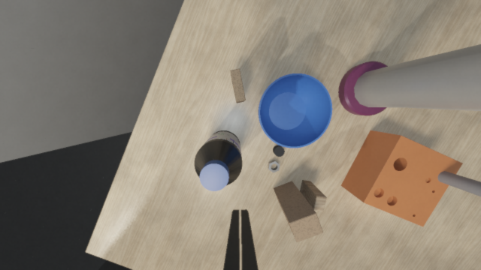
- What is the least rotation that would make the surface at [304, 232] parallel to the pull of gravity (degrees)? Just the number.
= 90
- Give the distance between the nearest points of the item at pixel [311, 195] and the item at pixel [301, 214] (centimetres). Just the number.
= 0.7
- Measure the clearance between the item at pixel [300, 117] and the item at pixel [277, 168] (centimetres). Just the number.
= 4.3
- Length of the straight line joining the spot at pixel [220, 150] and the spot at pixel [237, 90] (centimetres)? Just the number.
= 8.4
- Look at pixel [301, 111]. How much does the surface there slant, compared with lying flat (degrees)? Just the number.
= 0
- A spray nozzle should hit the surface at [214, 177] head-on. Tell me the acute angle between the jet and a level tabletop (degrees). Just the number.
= 90
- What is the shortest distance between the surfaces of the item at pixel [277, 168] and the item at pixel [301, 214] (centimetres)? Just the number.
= 3.3
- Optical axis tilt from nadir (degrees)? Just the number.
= 9
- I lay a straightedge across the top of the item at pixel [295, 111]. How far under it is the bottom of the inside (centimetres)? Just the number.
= 4.4
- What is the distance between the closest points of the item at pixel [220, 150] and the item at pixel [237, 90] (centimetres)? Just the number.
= 5.2
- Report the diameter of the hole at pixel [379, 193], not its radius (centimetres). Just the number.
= 1.6
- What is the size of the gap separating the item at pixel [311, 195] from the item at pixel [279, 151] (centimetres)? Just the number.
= 6.7
